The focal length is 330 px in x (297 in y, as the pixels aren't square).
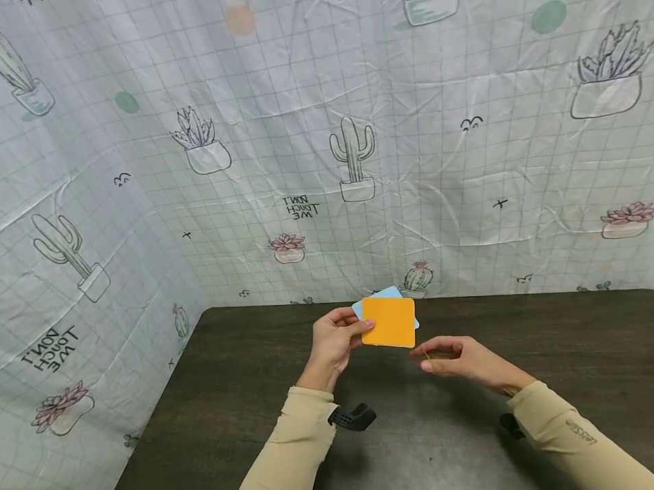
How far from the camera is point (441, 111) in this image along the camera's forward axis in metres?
0.483

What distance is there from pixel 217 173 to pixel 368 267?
369 millimetres

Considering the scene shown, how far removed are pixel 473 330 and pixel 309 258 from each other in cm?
36.7

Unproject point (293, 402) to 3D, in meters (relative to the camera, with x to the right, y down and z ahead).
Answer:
(-0.045, 0.233, 0.435)

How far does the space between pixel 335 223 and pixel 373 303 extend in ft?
0.629

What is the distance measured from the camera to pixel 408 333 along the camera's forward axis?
507 mm

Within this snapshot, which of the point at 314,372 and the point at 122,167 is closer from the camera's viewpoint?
the point at 314,372

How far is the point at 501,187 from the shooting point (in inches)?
22.47

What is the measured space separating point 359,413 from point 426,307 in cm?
37.5

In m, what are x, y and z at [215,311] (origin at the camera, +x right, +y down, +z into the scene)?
(-0.282, 0.186, 0.813)

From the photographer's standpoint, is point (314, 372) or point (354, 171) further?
point (354, 171)

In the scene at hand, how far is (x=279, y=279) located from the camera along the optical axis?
743 mm

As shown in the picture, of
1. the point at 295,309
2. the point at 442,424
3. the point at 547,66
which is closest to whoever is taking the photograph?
the point at 547,66

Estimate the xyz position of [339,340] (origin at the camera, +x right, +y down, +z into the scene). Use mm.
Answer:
(17, 157, 489)

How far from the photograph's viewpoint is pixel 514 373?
455 millimetres

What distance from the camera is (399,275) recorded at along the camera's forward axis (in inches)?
28.04

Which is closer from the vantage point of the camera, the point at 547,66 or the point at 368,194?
the point at 547,66

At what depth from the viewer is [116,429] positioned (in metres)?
0.544

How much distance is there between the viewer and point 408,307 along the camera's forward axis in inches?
20.28

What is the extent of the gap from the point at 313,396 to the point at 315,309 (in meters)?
0.350

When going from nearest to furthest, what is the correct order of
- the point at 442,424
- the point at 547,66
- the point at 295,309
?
1. the point at 547,66
2. the point at 442,424
3. the point at 295,309

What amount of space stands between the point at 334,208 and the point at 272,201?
11.7cm

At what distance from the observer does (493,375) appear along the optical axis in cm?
45.7
